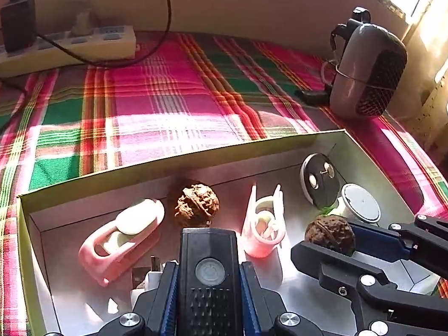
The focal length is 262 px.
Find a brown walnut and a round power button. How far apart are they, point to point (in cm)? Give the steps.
Brown walnut: pixel (330, 233), depth: about 12.9 cm
Round power button: pixel (210, 271), depth: about 11.0 cm
Offset across the image: about 6.6 cm
Depth offset = 12.9 - 11.0 = 1.9 cm
Distance = sqrt(offset across the image^2 + depth offset^2) = sqrt(6.6^2 + 1.9^2) = 6.9 cm
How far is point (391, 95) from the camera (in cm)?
26.9
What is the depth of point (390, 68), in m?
0.226
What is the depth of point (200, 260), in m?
0.113
